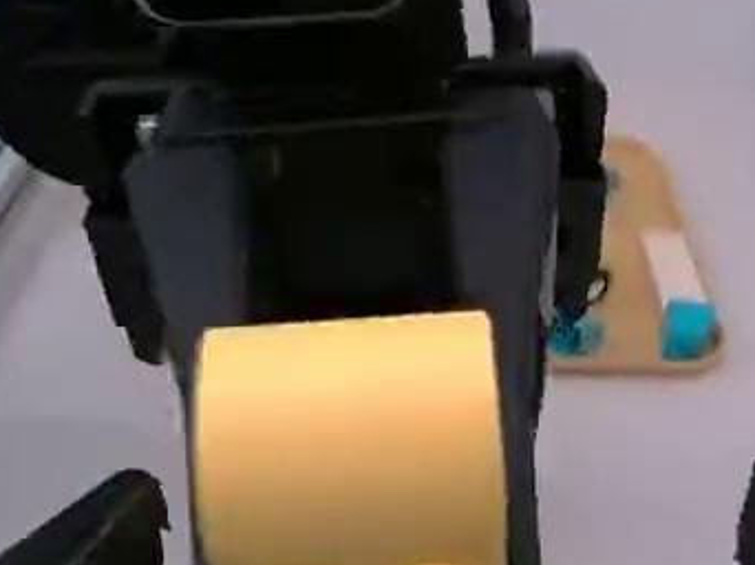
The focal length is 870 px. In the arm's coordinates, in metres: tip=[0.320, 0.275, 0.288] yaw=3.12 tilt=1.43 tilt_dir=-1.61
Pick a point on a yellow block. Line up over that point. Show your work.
Yellow block: pixel (349, 455)
Spot straight below the gripper: (459, 513)
Offset right in the image ≈ -0.012 m
Offset up in the image ≈ -0.002 m
Image right, in the arm's axes = (cos(yaw), sin(yaw)) = (cos(3.12), sin(3.12)) = (-1.000, 0.022)
Image up, in the arm's axes = (-sin(yaw), cos(yaw)) = (-0.022, -1.000)
Move = offset right × image right + offset up × image up = -0.012 × (-1.000, 0.022) + (-0.002) × (-0.022, -1.000) = (0.012, 0.002) m
Target = tip + move = (0.320, 0.275) + (0.012, 0.002) = (0.332, 0.277) m
Length of the move = √(0.012² + 0.002²) = 0.012 m
Lined up to begin with (within 0.02 m)? 0.012 < 0.02, so yes
